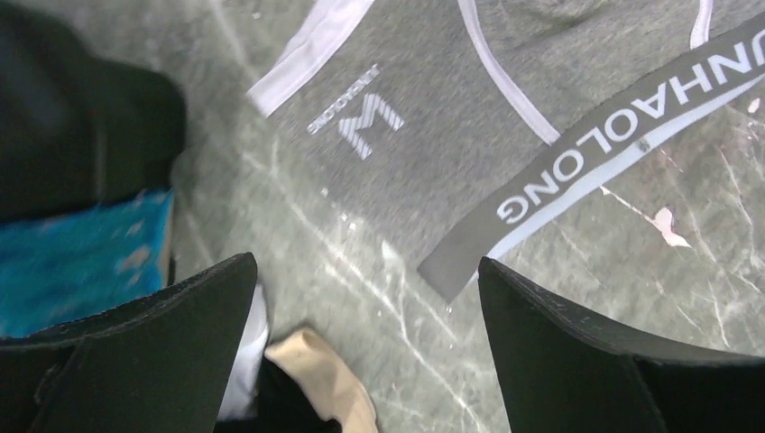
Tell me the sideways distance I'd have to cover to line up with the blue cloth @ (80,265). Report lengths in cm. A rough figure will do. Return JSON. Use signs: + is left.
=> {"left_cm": 12}
